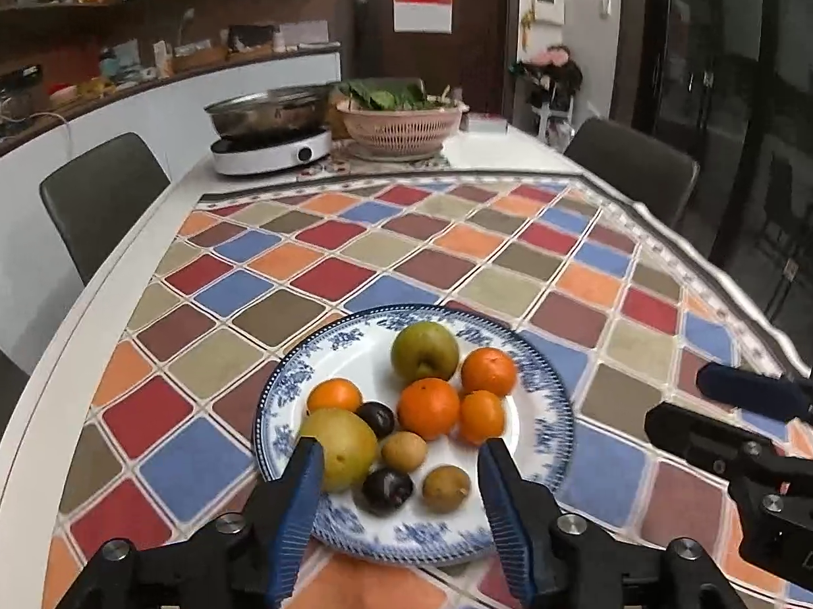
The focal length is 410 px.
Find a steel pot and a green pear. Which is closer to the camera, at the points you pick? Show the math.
Steel pot: at (274, 126), depth ≈ 61.4 cm
Green pear: at (423, 349), depth ≈ 26.6 cm
Depths: 26.6 < 61.4
Closer: green pear
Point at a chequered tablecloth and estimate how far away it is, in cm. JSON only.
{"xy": [472, 241], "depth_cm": 46.3}
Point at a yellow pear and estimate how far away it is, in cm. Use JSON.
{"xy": [343, 448], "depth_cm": 20.8}
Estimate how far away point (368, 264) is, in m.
0.423
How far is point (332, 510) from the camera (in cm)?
21.3
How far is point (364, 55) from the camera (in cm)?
178.8
